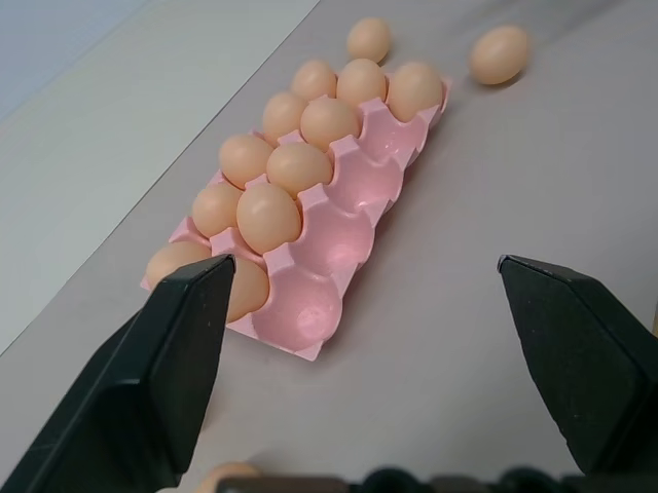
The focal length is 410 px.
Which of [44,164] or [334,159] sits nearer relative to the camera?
[334,159]

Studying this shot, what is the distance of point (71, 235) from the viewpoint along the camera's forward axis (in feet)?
1.20

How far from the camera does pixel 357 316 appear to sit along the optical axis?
235mm

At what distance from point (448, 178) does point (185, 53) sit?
0.41 meters

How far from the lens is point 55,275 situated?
0.34 meters

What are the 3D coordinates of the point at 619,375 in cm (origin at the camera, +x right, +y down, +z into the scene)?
(4.6, 2.0, 6.4)

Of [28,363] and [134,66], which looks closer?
[28,363]

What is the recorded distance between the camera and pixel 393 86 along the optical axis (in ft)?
0.96

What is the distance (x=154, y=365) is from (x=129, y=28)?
758 mm

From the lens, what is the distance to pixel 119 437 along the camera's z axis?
2.46 inches

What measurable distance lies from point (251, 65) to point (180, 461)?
450 mm

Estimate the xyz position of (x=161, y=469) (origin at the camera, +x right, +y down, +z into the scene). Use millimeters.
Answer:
(-29, 38, 69)

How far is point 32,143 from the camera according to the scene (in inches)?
20.09

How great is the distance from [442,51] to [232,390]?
324 mm

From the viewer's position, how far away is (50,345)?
294 mm

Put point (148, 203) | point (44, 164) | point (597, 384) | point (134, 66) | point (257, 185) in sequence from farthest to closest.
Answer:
point (134, 66) > point (44, 164) > point (148, 203) > point (257, 185) > point (597, 384)

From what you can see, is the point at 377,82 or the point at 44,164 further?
the point at 44,164

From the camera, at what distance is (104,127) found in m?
0.47

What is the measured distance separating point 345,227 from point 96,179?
0.30 meters

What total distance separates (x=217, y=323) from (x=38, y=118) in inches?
24.58

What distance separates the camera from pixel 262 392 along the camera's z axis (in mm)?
225

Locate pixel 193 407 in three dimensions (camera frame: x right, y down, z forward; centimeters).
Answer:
(-2.5, 3.0, 7.5)

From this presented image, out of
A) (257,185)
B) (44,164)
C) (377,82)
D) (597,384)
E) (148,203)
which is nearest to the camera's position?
(597,384)
